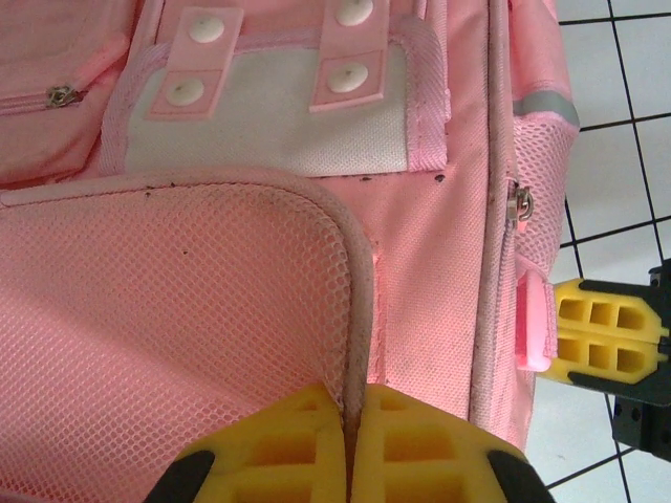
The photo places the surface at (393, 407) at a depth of 78 millimeters.
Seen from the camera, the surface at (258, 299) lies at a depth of 102 millimeters.
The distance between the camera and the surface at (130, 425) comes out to 109 millimeters.
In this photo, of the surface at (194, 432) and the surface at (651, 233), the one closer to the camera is the surface at (194, 432).
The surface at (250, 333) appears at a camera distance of 104 millimeters.
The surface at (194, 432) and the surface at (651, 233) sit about 459 millimeters from each other.
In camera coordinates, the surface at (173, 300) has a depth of 106 millimeters.
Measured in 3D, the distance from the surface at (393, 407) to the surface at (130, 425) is 74 millimeters.
